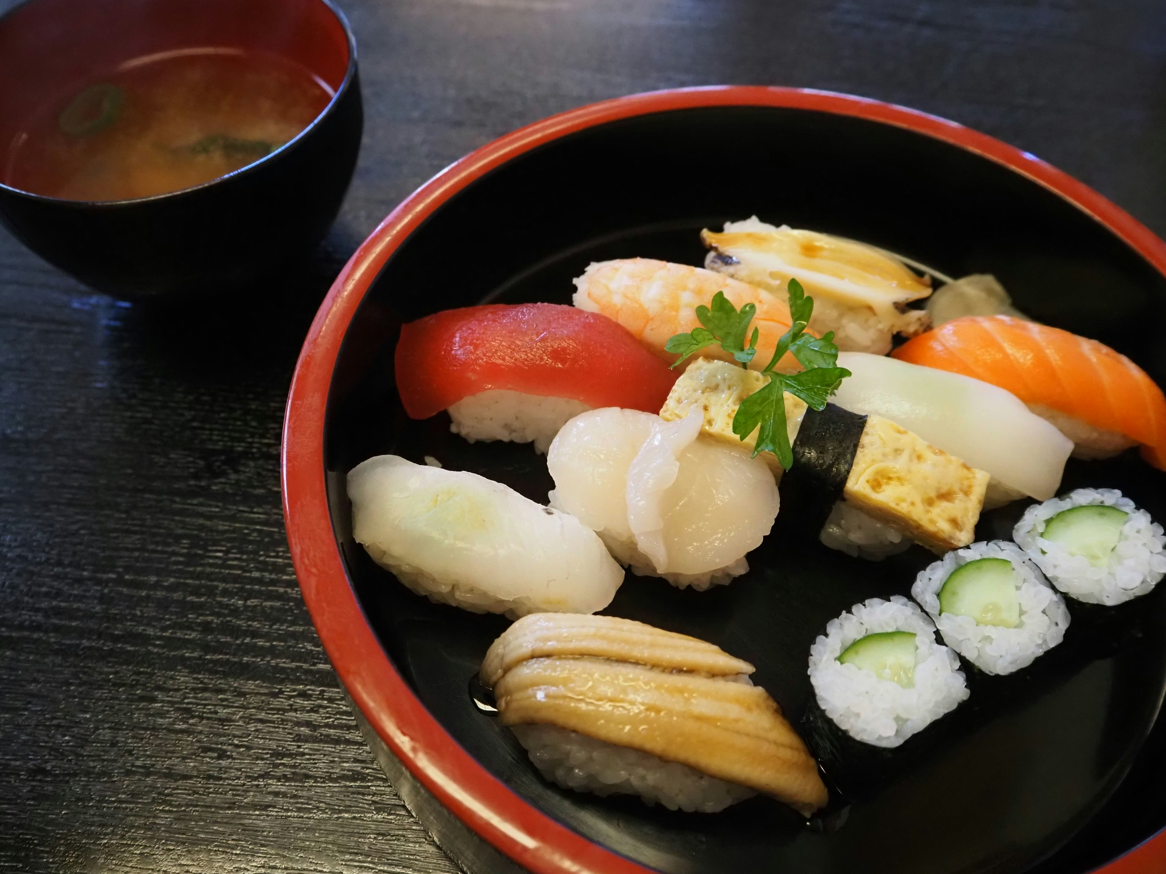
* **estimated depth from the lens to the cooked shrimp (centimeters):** 26.5
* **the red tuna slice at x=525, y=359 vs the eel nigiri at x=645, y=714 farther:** red tuna slice
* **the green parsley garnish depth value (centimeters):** 23.5
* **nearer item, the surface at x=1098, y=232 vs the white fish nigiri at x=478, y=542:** white fish nigiri at x=478, y=542
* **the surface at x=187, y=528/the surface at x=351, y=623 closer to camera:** surface at x=351, y=623
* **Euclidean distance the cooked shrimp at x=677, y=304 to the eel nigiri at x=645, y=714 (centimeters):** 10.7
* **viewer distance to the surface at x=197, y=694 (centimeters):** 23.4
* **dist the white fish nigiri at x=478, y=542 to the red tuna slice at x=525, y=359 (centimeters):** 4.9
